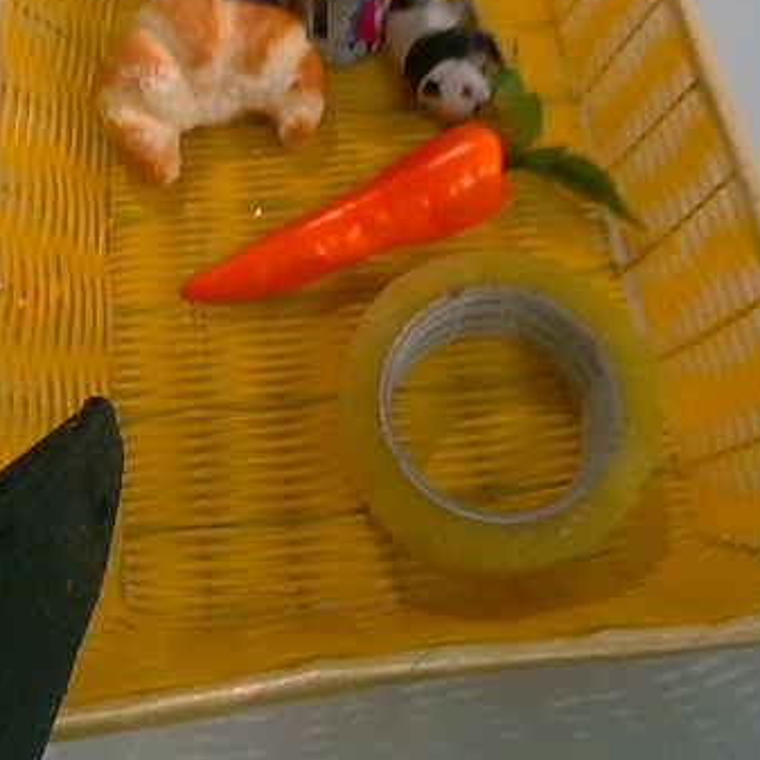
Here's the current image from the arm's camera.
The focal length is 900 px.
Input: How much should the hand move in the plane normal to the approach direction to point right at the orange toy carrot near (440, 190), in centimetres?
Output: Right 1.1 centimetres and down 8.8 centimetres
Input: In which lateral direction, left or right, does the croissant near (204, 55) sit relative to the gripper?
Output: Left
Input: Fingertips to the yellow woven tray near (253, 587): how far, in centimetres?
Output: 24.4 centimetres
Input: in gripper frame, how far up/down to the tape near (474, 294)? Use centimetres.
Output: Down 10.4 centimetres
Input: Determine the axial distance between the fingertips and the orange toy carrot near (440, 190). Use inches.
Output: 9.4 inches
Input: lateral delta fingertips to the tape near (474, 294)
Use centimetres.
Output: Right 2.1 centimetres
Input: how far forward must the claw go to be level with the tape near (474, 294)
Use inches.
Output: 7.5 inches
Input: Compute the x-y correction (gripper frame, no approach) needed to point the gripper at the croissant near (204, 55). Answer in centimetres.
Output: Left 8.5 centimetres and down 4.6 centimetres
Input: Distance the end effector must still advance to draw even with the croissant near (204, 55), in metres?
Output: 0.282 metres
